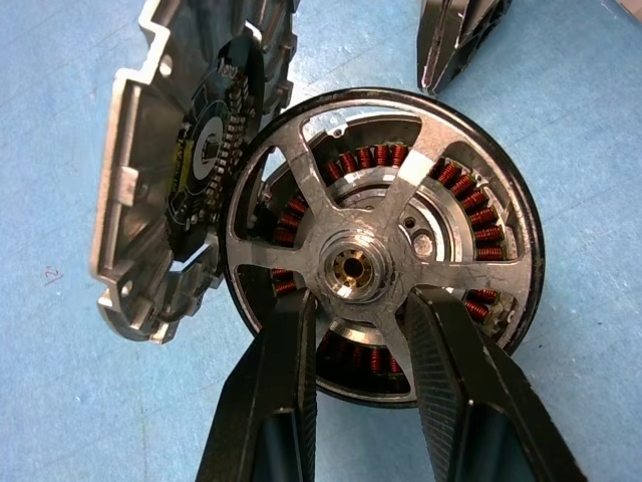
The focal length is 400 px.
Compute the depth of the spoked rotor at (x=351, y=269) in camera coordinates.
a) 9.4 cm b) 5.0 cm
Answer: a
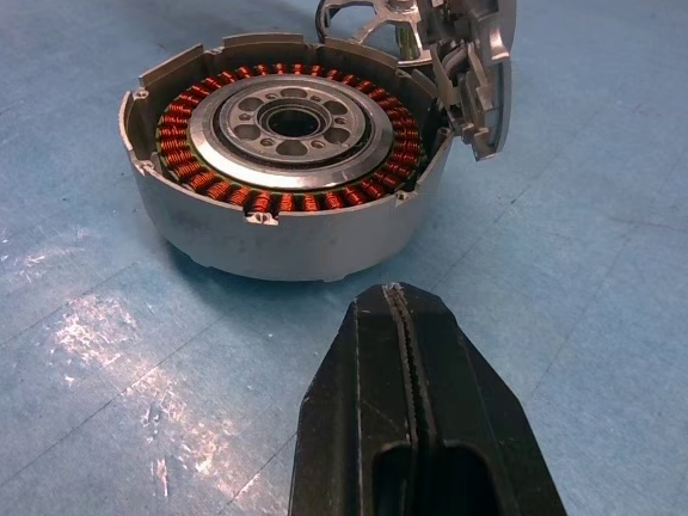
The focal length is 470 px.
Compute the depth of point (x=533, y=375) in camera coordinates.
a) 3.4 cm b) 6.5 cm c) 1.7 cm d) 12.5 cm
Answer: d
